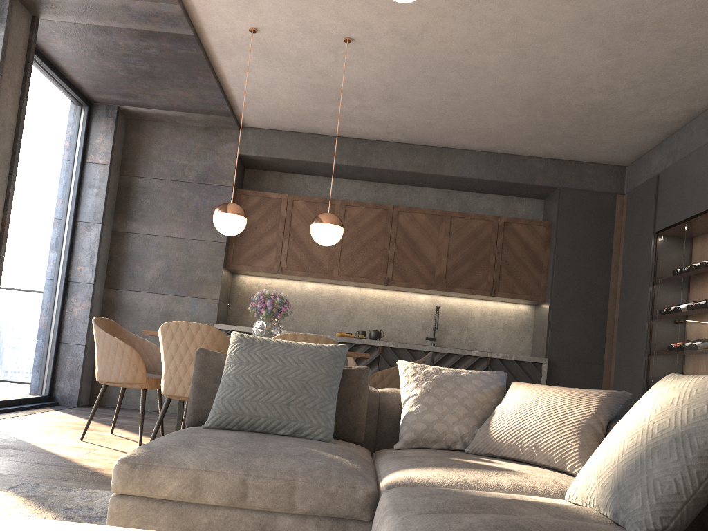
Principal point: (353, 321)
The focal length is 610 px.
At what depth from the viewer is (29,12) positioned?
4.48 metres

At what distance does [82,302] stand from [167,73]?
2.32 meters

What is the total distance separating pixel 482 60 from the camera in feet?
15.0

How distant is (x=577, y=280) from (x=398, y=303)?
1.89 metres

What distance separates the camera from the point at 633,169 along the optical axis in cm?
625

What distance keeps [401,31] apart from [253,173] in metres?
3.00

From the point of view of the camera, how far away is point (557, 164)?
641 cm

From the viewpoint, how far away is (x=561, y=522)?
137 cm

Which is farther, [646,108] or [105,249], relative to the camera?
[105,249]

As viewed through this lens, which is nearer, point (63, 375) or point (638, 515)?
point (638, 515)

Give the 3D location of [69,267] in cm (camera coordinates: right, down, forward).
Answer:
(-278, -52, 598)

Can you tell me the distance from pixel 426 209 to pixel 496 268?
0.97m

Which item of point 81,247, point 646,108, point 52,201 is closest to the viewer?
point 646,108

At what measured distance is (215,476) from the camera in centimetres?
190

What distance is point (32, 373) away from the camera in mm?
5566

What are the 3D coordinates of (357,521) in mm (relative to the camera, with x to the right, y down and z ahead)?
(10, 630, 1920)

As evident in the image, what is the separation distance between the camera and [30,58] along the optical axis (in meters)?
4.50

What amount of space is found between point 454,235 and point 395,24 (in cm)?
266

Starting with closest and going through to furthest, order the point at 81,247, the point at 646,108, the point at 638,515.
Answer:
the point at 638,515 → the point at 646,108 → the point at 81,247

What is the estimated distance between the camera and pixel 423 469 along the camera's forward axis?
205 cm

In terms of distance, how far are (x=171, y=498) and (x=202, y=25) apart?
380cm

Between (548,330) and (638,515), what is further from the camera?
(548,330)

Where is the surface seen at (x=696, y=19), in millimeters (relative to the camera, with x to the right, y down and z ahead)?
(2145, -1889, 3823)
